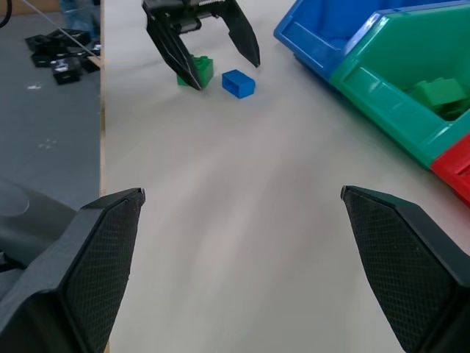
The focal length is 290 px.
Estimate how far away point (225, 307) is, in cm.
14.4
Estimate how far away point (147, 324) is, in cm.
13.8
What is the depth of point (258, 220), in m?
0.183
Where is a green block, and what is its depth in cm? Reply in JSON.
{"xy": [204, 64], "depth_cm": 29.2}
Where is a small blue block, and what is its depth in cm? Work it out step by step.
Pixel: (240, 84)
Edge pixels: (222, 74), (253, 93)
Span in pixels = √((253 - 222)² + (93 - 74)²) = 36 px
Actual span ≈ 3.6 cm
Depth = focal length × actual span / span in pixels = 290 × 3.6 / 36 = 29.0 cm
